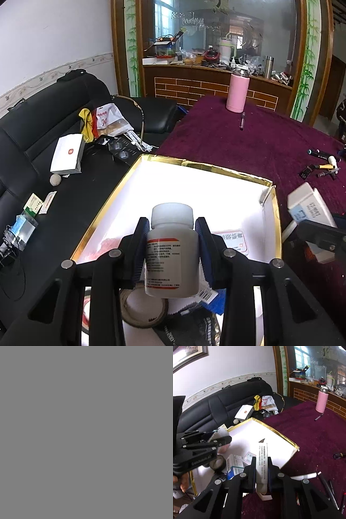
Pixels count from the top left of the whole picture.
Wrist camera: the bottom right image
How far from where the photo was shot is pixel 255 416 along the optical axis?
1104 millimetres

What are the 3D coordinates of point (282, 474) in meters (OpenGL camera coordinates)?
(0.024, -0.044, -0.075)

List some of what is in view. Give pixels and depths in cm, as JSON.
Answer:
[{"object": "slim white carton", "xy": [261, 452], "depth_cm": 10.4}, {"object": "white tube", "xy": [305, 475], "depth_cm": 16.8}, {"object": "purple cloth", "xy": [314, 439], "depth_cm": 27.3}, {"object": "pink flask", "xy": [321, 400], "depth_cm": 37.1}, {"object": "lone pen", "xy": [319, 417], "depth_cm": 37.5}]

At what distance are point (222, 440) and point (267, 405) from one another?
1.054m

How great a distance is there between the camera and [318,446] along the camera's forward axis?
0.246 m

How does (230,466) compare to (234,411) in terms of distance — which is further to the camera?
(234,411)

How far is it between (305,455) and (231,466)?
22.7 cm

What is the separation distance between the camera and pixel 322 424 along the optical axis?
1.090ft

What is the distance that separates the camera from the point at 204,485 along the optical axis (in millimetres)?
175

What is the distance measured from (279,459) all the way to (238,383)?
1354 mm

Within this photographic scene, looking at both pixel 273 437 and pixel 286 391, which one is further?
pixel 286 391

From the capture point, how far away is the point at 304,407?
1.523 feet

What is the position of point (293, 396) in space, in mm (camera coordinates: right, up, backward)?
(575, 628, -1226)

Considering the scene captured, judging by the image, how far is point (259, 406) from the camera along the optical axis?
3.805 feet

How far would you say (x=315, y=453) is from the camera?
0.750 feet

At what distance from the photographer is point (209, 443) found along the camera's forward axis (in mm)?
123

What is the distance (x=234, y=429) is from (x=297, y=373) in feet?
3.929

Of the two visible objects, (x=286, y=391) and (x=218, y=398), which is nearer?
(x=218, y=398)
